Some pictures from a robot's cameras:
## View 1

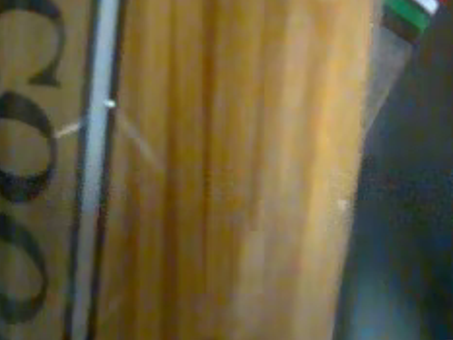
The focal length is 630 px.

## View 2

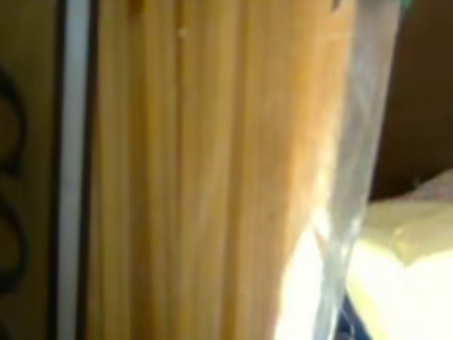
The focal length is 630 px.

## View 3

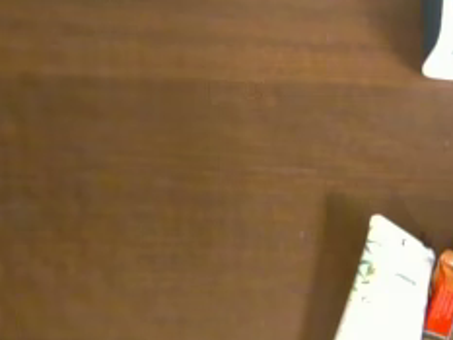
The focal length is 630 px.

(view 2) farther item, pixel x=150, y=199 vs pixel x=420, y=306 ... pixel x=420, y=306
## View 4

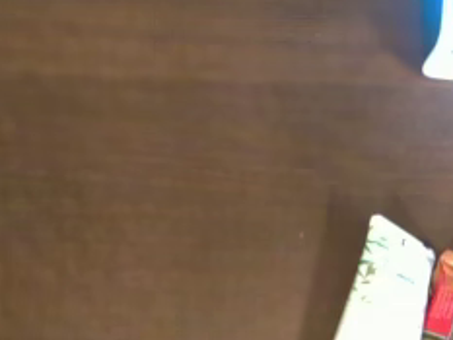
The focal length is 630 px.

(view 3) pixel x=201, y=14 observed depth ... 60.6 cm
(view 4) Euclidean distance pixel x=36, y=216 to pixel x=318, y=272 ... 24.4 cm
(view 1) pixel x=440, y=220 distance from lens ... 12.0 cm
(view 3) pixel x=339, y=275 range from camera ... 55.0 cm
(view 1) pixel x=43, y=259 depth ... 6.1 cm
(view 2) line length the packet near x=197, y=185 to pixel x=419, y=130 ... 15.6 cm
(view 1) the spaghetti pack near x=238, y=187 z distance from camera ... 6.0 cm
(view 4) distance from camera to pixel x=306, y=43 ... 61.0 cm
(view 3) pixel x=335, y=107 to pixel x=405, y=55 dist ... 8.9 cm
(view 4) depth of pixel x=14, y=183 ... 53.7 cm
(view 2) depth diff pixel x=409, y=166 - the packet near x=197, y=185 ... 14.7 cm
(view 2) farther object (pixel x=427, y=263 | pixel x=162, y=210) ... pixel x=427, y=263
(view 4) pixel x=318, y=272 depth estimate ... 54.9 cm
